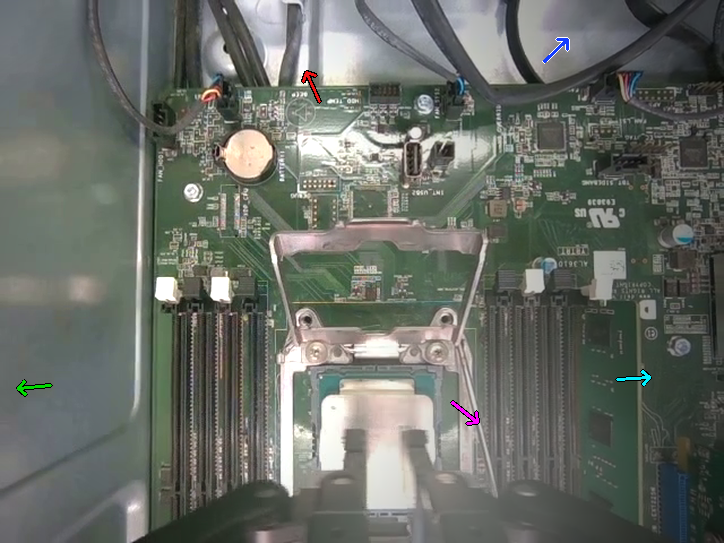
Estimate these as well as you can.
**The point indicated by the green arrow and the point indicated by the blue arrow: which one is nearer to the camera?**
point indicated by the green arrow

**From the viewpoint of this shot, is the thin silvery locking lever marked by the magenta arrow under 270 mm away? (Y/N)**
Y.

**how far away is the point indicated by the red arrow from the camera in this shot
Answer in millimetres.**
200

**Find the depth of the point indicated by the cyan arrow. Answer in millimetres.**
177

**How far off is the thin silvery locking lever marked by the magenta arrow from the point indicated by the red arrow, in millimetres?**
166

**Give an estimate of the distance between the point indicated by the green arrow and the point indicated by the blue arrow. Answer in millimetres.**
240

